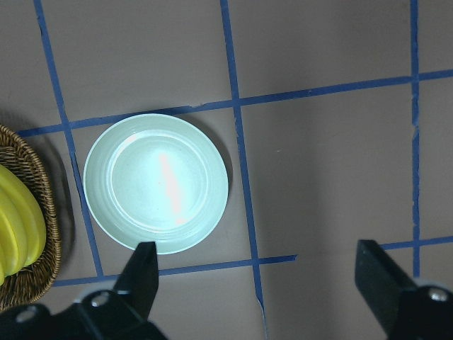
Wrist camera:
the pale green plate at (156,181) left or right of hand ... Left.
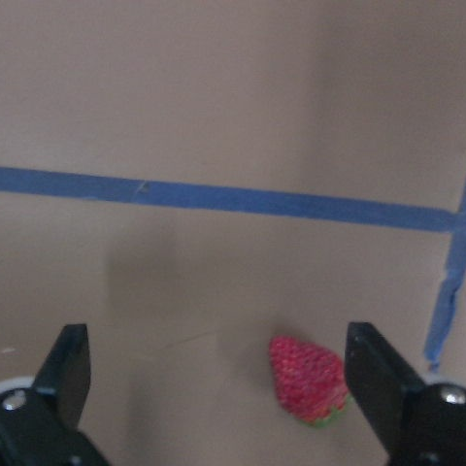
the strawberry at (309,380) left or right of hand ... Right.
